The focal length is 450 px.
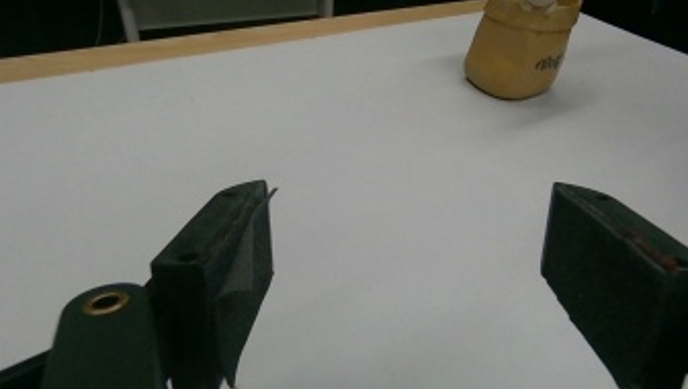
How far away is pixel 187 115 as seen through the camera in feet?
1.056

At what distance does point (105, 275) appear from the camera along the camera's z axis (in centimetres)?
21.0

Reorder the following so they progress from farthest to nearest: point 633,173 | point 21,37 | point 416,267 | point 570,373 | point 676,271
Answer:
point 21,37, point 633,173, point 416,267, point 570,373, point 676,271

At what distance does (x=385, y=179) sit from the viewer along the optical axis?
11.03 inches

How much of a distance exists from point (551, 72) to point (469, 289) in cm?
24.3

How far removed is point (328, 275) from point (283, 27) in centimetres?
39.5

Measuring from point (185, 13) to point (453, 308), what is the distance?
1.692 m

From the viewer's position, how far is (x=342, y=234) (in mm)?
241

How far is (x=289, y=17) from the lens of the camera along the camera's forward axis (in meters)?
1.784

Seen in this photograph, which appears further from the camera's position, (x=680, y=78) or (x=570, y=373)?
(x=680, y=78)

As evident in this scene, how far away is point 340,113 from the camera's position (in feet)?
1.112

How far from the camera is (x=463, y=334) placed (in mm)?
197

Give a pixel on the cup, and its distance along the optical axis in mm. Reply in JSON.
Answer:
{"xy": [525, 44], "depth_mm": 342}

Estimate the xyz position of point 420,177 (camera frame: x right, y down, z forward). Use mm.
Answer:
(50, -11, 285)

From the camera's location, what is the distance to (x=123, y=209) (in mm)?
245

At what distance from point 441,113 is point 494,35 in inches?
3.09

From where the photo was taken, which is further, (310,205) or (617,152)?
(617,152)

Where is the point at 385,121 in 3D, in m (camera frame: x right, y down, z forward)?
(0.032, -0.055, 0.335)
